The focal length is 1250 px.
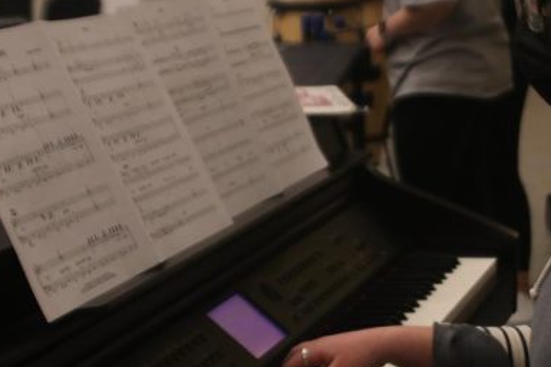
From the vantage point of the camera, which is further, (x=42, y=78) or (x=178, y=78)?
(x=178, y=78)

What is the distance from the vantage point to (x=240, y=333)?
5.65 ft

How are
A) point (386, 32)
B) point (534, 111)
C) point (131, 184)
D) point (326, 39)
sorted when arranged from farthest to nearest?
1. point (534, 111)
2. point (326, 39)
3. point (386, 32)
4. point (131, 184)

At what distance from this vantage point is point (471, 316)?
2.16 metres

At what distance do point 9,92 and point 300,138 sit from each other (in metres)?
0.73

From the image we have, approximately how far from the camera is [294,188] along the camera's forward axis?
7.09ft

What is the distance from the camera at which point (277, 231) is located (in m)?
1.99

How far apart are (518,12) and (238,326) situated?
62 cm

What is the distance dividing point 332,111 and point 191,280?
103cm

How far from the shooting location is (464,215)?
233 centimetres

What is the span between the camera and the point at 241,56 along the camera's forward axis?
2012mm

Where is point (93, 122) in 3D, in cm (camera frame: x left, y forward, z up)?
(22, 156, 7)

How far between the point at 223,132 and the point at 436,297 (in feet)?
1.60

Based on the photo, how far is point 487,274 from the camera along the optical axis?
2248 mm

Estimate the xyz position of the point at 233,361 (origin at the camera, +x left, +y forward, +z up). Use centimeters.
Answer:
(6, 166, -24)

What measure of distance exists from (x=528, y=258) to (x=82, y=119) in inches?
108

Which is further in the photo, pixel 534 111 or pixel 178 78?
pixel 534 111

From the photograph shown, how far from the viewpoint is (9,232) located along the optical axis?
136 centimetres

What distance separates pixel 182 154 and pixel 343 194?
63 cm

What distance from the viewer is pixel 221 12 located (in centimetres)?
202

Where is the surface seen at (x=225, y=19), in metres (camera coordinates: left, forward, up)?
(0.08, 2.02, 0.26)

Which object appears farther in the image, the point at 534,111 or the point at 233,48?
the point at 534,111

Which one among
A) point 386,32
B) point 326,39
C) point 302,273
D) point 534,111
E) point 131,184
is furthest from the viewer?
point 534,111
